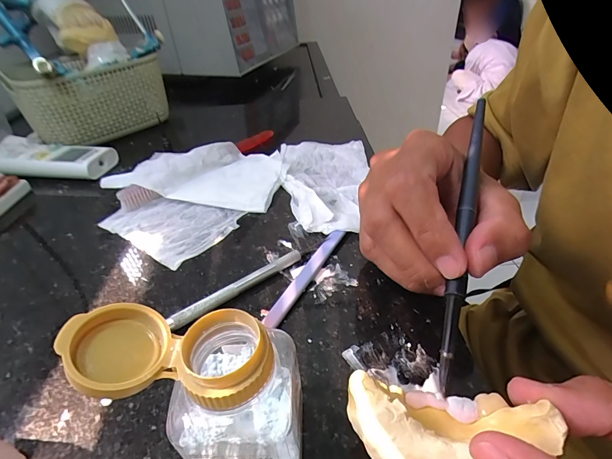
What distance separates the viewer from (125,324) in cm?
11.4

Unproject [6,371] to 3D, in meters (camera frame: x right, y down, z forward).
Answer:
(-0.160, 0.076, 0.178)

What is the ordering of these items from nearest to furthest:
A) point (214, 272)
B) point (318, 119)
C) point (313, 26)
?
1. point (214, 272)
2. point (313, 26)
3. point (318, 119)

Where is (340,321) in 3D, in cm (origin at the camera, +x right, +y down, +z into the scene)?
(2.0, 5.2, 19.0)

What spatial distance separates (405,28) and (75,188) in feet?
4.47

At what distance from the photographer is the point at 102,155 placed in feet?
1.17

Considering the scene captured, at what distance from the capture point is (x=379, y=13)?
120.9 centimetres

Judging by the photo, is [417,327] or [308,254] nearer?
[417,327]

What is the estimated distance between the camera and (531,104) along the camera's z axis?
0.29 metres

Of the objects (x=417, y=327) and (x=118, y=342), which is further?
(x=417, y=327)

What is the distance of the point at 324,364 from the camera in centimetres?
16.9

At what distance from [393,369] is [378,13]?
53.54 inches

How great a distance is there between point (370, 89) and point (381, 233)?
1.29 meters

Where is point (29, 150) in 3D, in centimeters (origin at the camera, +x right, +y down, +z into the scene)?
(-29.8, -8.6, 36.1)

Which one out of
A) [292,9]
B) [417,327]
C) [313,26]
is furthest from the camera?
[313,26]

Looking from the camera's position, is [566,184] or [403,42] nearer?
[566,184]

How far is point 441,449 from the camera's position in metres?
0.10

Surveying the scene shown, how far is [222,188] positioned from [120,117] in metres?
0.22

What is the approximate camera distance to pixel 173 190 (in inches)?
11.66

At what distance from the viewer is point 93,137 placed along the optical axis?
40.6cm

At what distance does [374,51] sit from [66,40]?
1.12m

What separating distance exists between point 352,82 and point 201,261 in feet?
3.81

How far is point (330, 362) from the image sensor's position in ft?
0.56
